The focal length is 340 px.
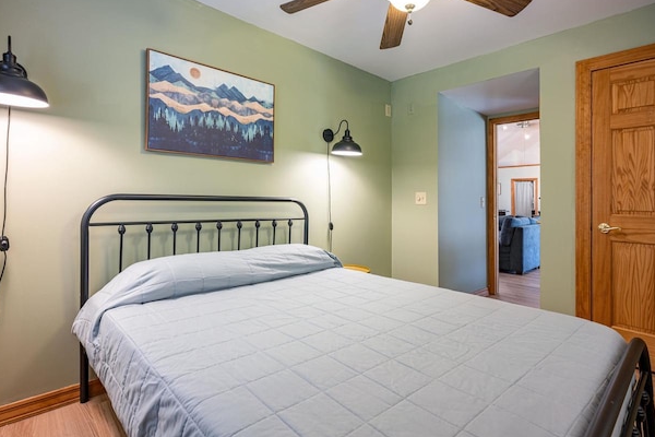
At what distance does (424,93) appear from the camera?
344cm

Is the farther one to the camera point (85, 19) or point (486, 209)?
point (486, 209)

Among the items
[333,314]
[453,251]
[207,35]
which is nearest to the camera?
[333,314]

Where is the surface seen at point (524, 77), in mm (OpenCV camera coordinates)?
(1690, -1213, 2945)

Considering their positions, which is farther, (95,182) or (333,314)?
(95,182)

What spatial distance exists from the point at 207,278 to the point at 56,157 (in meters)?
0.99

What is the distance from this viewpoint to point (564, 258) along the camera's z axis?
8.74ft

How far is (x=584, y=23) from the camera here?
2522mm

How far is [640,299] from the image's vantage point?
7.83ft

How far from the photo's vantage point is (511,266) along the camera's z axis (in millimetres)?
5433

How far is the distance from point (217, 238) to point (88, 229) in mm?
738

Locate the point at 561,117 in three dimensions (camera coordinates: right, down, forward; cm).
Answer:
(181, -78, 265)

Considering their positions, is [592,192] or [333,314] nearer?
[333,314]

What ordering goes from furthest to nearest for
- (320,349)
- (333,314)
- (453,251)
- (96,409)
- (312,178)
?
(453,251) → (312,178) → (96,409) → (333,314) → (320,349)

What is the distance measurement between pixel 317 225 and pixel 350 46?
153cm

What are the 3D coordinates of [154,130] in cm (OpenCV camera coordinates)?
(-104, -53, 206)

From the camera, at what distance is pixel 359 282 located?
2.03 meters

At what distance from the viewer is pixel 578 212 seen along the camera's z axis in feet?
8.48

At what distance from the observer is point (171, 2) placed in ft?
6.99

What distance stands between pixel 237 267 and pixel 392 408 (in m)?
1.33

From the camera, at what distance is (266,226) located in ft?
8.63

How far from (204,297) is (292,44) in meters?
2.13

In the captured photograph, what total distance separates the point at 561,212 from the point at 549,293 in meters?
0.65
